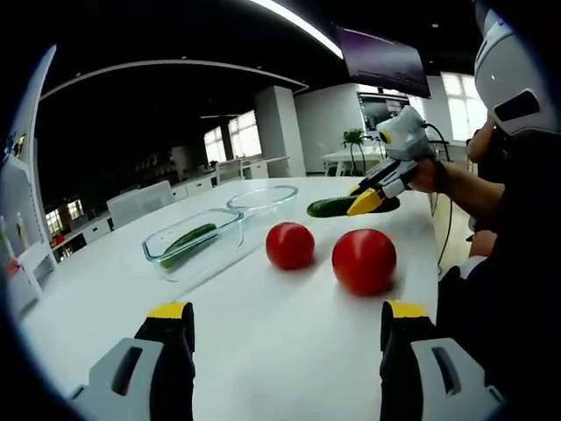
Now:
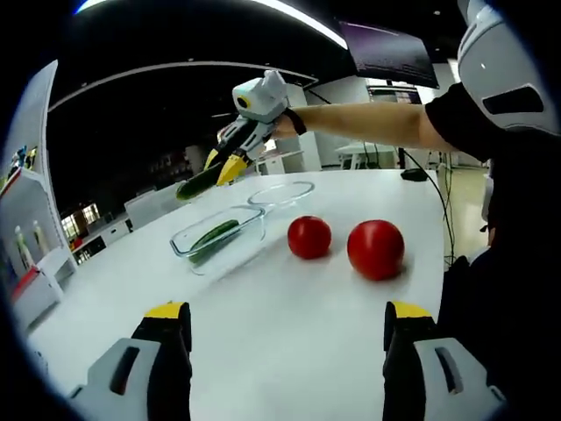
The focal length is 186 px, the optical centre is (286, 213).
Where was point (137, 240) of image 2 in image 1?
[115, 240]
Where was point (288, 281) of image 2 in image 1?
[266, 292]
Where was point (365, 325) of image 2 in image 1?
[353, 345]
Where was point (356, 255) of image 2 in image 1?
[342, 265]
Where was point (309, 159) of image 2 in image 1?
[294, 165]
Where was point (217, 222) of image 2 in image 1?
[194, 225]
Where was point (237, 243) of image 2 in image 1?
[213, 248]
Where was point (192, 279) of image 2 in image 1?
[165, 285]
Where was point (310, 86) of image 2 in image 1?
[300, 92]
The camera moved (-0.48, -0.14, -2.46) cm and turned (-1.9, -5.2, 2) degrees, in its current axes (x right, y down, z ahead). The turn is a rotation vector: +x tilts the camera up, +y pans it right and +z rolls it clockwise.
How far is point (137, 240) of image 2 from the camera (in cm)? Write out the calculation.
In image 1: (115, 240)
Lens distortion: too large to triangulate
Depth ≈ 61.2 cm
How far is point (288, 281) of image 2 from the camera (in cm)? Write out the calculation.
In image 1: (266, 292)
Lens distortion: too large to triangulate
Depth ≈ 24.6 cm
